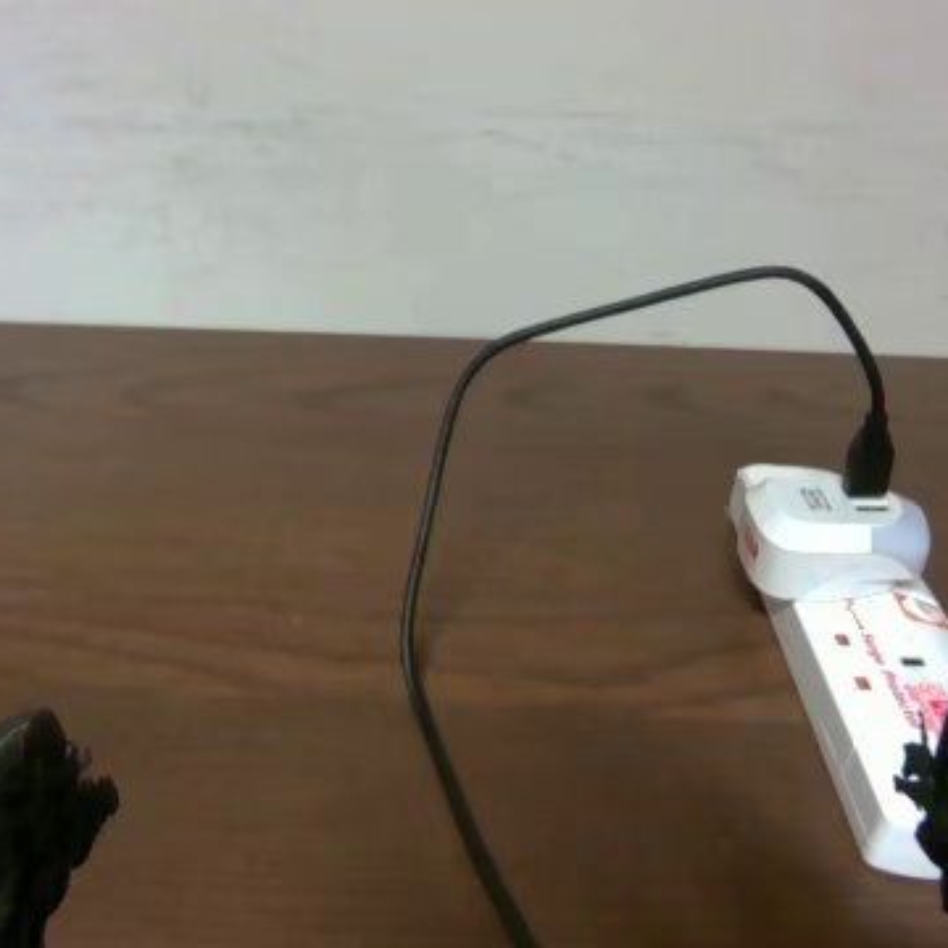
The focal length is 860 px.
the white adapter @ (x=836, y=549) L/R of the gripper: right
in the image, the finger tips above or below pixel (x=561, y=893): above
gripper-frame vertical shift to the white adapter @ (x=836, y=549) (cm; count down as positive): 9.3
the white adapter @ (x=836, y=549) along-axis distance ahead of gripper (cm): 21.5
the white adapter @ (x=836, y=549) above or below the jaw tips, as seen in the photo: above
